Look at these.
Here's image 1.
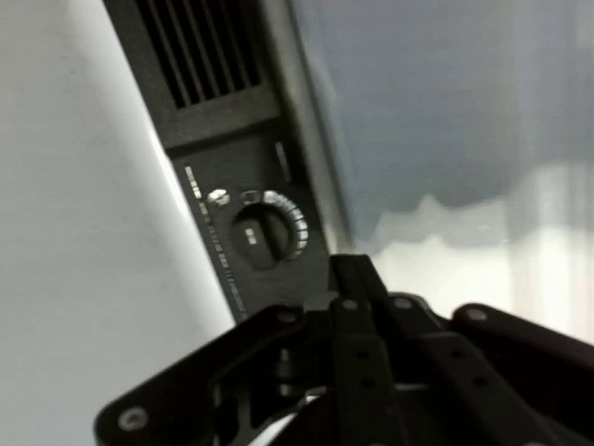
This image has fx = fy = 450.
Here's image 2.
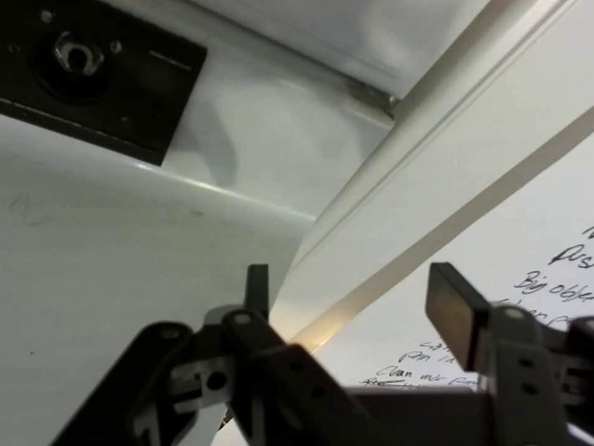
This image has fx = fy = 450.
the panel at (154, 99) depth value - 15.7 centimetres
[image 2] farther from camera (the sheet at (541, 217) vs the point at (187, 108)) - the sheet at (541, 217)
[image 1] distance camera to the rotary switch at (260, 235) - 17.9 centimetres
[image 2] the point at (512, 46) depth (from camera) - 17.2 centimetres
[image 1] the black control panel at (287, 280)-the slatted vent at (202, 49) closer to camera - the slatted vent
